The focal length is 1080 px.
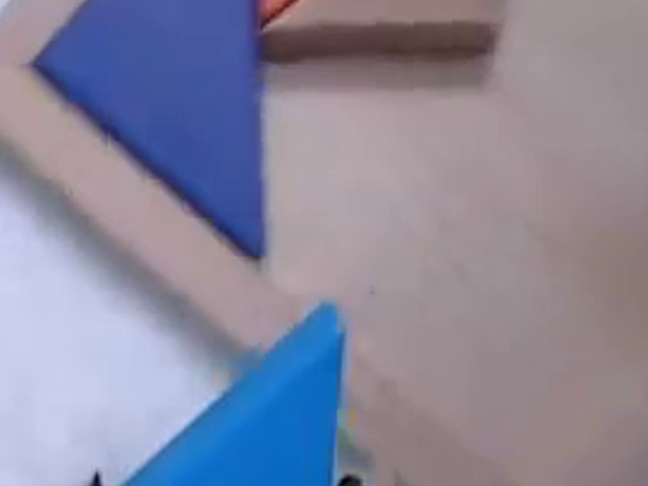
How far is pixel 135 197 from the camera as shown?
0.163 metres

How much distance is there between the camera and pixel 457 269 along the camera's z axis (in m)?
0.161

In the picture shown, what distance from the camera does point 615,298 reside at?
159 millimetres

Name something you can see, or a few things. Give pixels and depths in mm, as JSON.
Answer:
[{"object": "small triangle", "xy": [245, 480], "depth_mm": 116}, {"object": "wooden tray", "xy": [615, 166], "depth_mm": 164}, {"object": "dark blue triangle", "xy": [185, 56], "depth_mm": 164}]

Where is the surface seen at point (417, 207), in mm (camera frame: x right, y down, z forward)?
(14, -5, 163)

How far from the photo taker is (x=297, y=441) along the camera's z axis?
11.8 cm

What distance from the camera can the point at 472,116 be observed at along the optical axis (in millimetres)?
166

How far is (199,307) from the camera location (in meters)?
0.160

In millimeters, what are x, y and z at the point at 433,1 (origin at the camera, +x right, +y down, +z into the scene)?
(16, -35, 166)

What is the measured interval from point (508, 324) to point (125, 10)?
7.4 cm

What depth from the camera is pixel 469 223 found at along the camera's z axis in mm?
162

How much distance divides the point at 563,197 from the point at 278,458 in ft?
0.220

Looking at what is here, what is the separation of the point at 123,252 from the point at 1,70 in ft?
0.115

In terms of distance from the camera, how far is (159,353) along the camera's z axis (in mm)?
160

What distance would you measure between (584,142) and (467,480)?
0.052 meters
